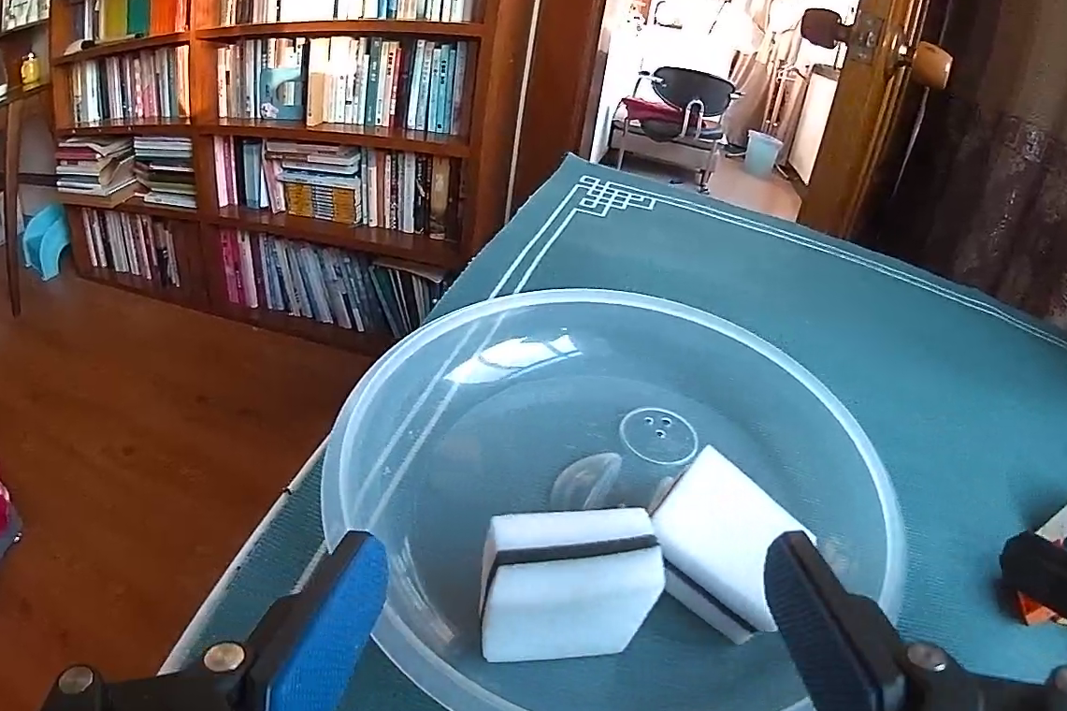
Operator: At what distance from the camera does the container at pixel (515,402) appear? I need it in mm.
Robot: Approx. 267 mm.
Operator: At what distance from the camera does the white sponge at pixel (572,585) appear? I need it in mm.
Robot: Approx. 146 mm.
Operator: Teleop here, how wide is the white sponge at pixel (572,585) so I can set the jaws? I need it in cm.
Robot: Approx. 5.0 cm.
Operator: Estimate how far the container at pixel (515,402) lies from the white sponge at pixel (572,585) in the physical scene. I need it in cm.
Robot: Approx. 13.1 cm.
